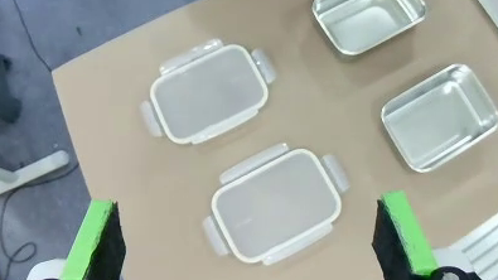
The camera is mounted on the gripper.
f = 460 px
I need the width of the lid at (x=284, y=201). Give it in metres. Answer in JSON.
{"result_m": 0.191}
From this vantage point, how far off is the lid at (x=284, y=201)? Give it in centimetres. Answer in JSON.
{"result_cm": 71.0}
